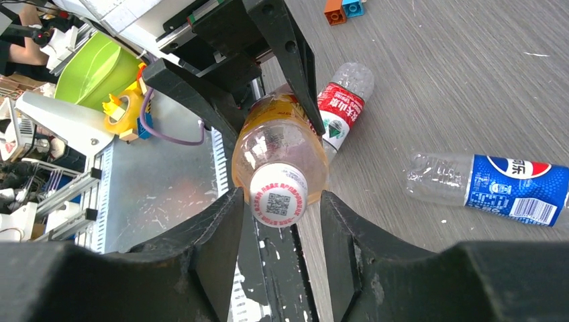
Relative to the white cap located at (x=279, y=186), how far left/right, up/down and forward/back is the red label located at (x=340, y=102), using the camera's directions? right: 8.0 centimeters, up: 9.6 centimeters, forward: 27.4 centimeters
Is the white cap located at (x=279, y=186) too wide to be grasped by fingers that can open only to 1 centimeter? Answer yes or no. yes
